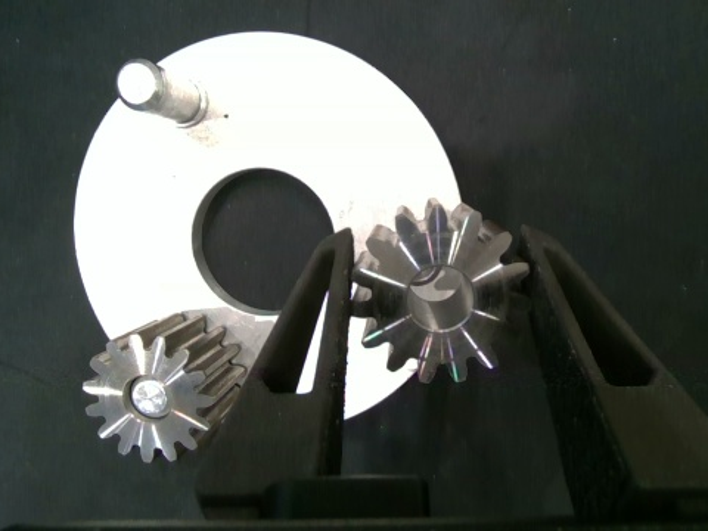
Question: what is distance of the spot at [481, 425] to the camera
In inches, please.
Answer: I'd estimate 6.8 inches.

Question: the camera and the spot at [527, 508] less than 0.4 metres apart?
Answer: yes

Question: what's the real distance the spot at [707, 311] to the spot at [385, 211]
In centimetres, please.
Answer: I get 11.6 centimetres.

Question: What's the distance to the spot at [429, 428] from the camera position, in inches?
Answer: The spot at [429, 428] sits about 6.9 inches away.

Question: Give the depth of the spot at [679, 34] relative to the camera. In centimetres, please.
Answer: The spot at [679, 34] sits about 14.5 centimetres away.

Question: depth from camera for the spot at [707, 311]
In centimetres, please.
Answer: Maybe 15.4 centimetres.

